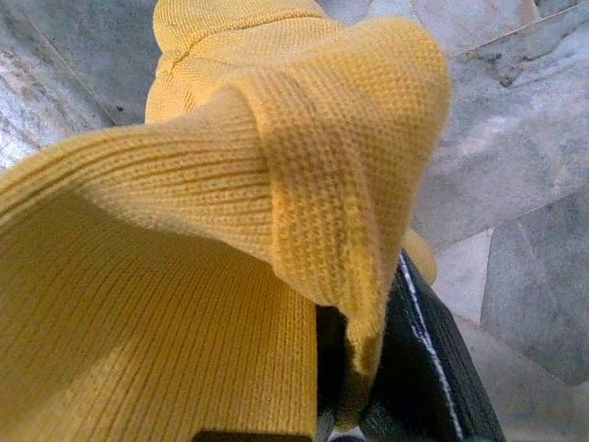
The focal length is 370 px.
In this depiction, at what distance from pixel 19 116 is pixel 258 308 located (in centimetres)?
80.2

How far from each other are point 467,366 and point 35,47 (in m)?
0.860

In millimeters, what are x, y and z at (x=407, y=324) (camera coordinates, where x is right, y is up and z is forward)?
(19, -18, 62)

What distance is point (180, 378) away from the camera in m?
0.058

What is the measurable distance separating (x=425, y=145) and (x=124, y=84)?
2.412ft

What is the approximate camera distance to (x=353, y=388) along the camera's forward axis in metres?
0.062

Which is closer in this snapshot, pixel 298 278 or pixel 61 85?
pixel 298 278

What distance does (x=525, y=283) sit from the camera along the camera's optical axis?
693 mm

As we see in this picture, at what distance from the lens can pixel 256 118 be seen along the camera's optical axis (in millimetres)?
55

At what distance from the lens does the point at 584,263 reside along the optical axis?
696 mm

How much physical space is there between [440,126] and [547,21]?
34.43 inches

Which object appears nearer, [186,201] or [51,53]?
[186,201]

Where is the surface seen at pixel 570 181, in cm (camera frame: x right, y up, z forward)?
(52.4, 6.6, 70.2)

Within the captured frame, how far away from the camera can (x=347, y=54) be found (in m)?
0.061

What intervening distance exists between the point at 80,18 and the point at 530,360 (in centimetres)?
104.8

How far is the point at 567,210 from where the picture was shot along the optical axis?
2.295 feet

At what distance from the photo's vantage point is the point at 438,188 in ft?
2.270

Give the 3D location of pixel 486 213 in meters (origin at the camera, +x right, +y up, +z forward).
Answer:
(0.361, 0.007, 0.695)

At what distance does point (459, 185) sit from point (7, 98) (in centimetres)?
84.2

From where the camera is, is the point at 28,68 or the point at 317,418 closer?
the point at 317,418

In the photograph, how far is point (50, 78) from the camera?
674mm
